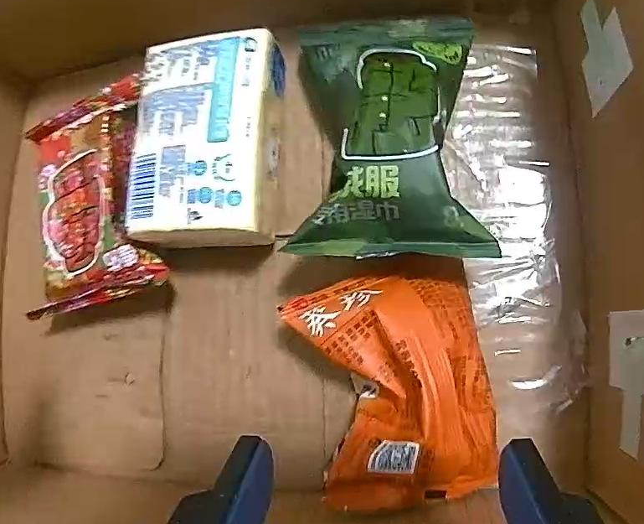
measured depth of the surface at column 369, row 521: 222 mm
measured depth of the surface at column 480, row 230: 237 mm
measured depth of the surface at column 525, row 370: 259 mm
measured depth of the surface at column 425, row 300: 240 mm
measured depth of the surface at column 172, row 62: 273 mm
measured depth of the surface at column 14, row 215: 339 mm
